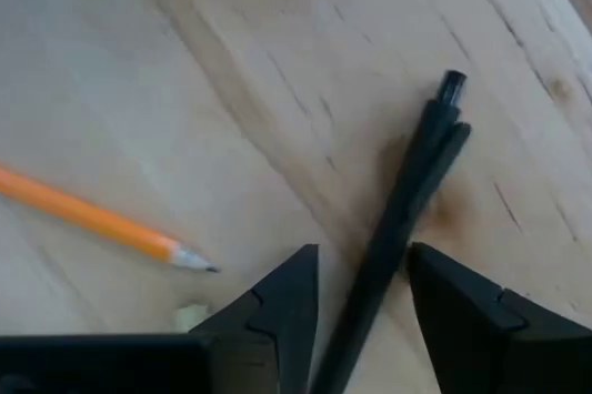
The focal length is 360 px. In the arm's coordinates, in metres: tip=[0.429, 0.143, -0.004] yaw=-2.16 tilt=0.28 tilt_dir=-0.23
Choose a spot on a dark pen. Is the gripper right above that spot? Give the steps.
Dark pen: at (402, 224)
Where the gripper would land: (371, 259)
Offset right in the image ≈ 0.009 m
Offset up in the image ≈ 0.012 m
Image right, in the arm's axes = (cos(yaw), sin(yaw)) = (cos(-2.16), sin(-2.16)) = (-0.556, -0.831)
Image up, in the arm's axes = (-sin(yaw), cos(yaw)) = (0.831, -0.556)
Move = offset right × image right + offset up × image up = 0.009 × (-0.556, -0.831) + 0.012 × (0.831, -0.556) = (0.005, -0.014) m
New position = tip + move = (0.429, 0.143) + (0.005, -0.014) = (0.434, 0.129) m
Length of the move = √(0.005² + (-0.014)²) = 0.015 m
Lined up (within 0.02 m)? 0.015 < 0.02, so yes
